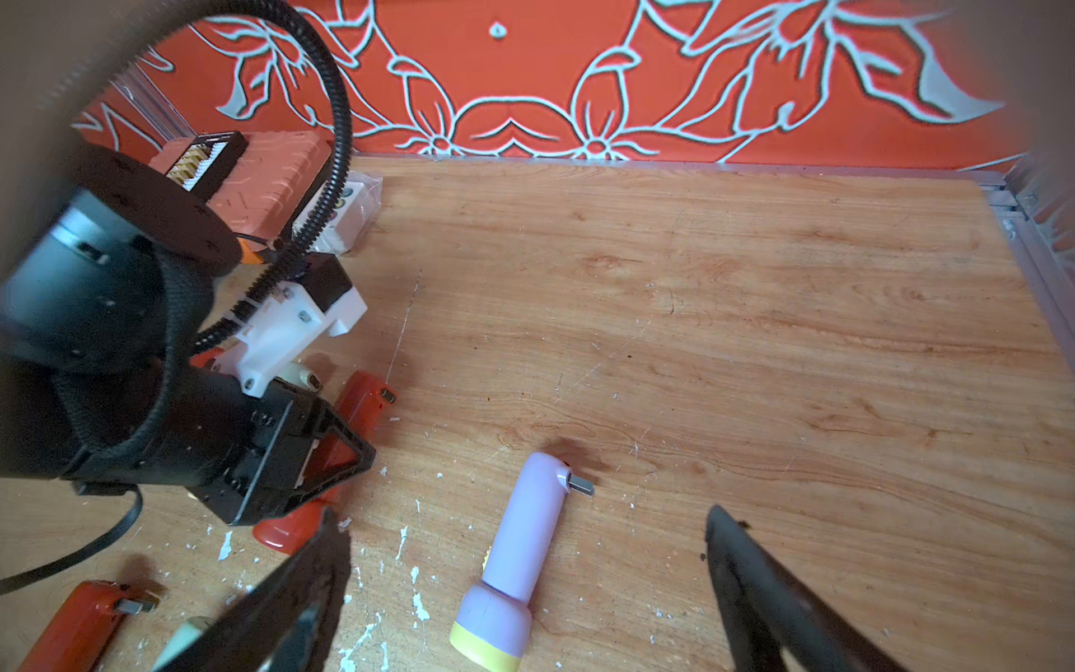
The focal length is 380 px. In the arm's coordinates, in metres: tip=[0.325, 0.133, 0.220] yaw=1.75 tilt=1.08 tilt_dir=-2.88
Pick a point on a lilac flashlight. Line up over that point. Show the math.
Lilac flashlight: pixel (490, 628)
Spot straight below the gripper: (569, 587)
Error right in the image ≈ -0.047 m
Error up in the image ≈ -0.022 m
Image right, in the arm's axes = (cos(yaw), sin(yaw)) = (cos(1.75), sin(1.75)) = (-0.178, 0.984)
Image up, in the arm's axes = (-sin(yaw), cos(yaw)) = (-0.984, -0.178)
Move = error right * image right + error up * image up = -0.047 * (-0.178, 0.984) + (-0.022) * (-0.984, -0.178) = (0.030, -0.042) m
Goal = tip + move = (0.325, 0.133) + (0.030, -0.042) = (0.355, 0.091) m
Length of the move = sqrt(0.030^2 + (-0.042)^2) = 0.052 m
Lined up before moving (within 0.02 m)? 0.052 >= 0.02, so no
